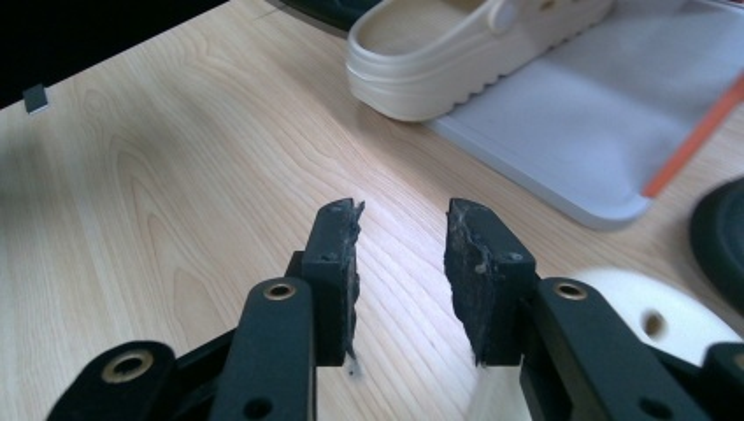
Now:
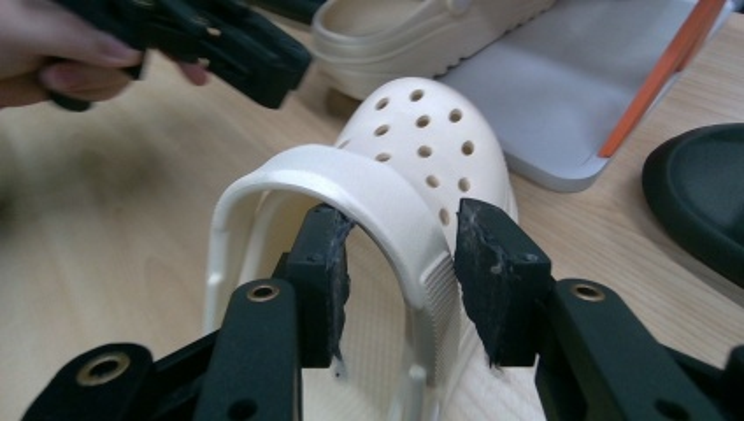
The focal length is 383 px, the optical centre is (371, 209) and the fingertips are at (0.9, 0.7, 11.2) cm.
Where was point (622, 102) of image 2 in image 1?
[674, 135]
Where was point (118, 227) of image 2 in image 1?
[150, 232]
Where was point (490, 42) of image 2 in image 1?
[532, 59]
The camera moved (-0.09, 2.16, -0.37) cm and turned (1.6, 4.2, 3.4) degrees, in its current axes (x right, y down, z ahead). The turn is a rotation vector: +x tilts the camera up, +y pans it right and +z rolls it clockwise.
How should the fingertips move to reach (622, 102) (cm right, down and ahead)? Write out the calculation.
Match in image 1: (674, 135)
Lens distortion: small
Corrected for the turn = (674, 135) rotated by (-1.6, -4.2, -3.4) degrees = (625, 134)
Disparity in y = 134 - 102 = 32 px
Pixels from centre = 134 - 209 = -75 px
Depth = (focal length * move down - pixels from centre * move ahead) / disparity = (383 * 2.16 - (-75) * (-0.37)) / 32 = (827.28 - 27.75) / 32 = 799.53 / 32 = 25.0 cm
Right of the camera ~ 16.6 cm
Down from the camera ~ -7.1 cm
From the fingertips = (right, down, depth) - fingertips = (16.6, -7.1, 25.0) - (0.9, 0.7, 11.2) = (15.7, -7.8, 13.8) cm
Would the fingertips close on that exact spot? no
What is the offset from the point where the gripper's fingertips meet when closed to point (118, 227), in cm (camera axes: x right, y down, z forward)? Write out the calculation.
Match in image 1: (150, 232)
Lens distortion: small
Corrected for the turn = (150, 232) rotated by (-1.6, -4.2, -3.4) degrees = (112, 259)
Disparity in y = 259 - 227 = 32 px
Pixels from centre = 259 - 209 = 50 px
Depth = (focal length * move down - pixels from centre * move ahead) / disparity = (383 * 2.16 - 50 * (-0.37)) / 32 = (827.28 - (-18.5)) / 32 = 845.78 / 32 = 26.4 cm
Right of the camera ~ -17.6 cm
Down from the camera ~ 1.2 cm
From the fingertips = (right, down, depth) - fingertips = (-17.6, 1.2, 26.4) - (0.9, 0.7, 11.2) = (-18.5, 0.5, 15.2) cm
Would the fingertips close on that exact spot? no
